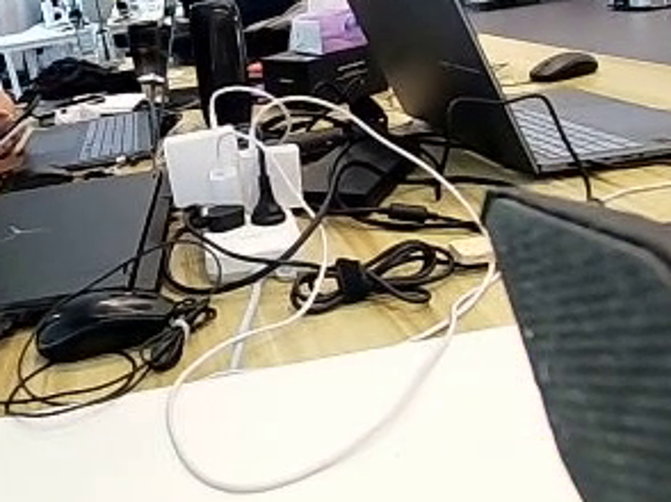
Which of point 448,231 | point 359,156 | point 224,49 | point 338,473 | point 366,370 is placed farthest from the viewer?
point 224,49

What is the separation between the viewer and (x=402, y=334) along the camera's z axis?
1.713 feet

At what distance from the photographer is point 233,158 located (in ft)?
2.233

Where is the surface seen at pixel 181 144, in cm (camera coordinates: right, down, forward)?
(-15.5, -10.8, 68.5)

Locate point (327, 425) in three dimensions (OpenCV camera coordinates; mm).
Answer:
(-6, 100, 420)

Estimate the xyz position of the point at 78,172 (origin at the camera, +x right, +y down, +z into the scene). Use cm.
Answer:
(-38.8, -11.8, 99.6)

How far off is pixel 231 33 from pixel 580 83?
0.562m

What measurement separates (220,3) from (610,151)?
24.94 inches

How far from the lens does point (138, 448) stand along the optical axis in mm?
406

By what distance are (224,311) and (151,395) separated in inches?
4.92

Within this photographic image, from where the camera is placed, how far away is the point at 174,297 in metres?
0.590

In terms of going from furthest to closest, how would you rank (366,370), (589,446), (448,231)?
(448,231)
(366,370)
(589,446)

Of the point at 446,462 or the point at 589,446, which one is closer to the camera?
the point at 589,446

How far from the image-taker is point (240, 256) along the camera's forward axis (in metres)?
0.581

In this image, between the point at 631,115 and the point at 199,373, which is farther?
the point at 631,115

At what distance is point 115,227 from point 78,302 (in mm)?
183

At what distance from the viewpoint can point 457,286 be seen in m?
0.582

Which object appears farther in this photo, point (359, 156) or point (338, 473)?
point (359, 156)

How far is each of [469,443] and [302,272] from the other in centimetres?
23.9

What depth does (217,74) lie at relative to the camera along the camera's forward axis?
111.2 cm

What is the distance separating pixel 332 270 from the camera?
0.581m

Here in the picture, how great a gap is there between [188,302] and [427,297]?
0.618 ft

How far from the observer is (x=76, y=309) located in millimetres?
519
